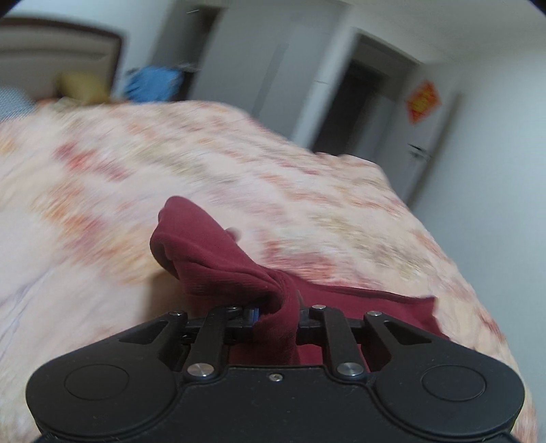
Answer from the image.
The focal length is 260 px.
In this image, point [202, 119] is behind point [397, 260] by roughly 0.69 m.
The distance between the lens and point [297, 59] is 2.25 m.
The estimated depth of point [237, 184] from the camera is 0.59 m.
Of point [489, 199] and point [236, 20], the one in front from the camera's view is point [489, 199].
From the viewpoint of this photo, point [222, 51] is 2.23 m away.
The estimated distance from point [222, 51] to point [397, 260] is 2.81 m.
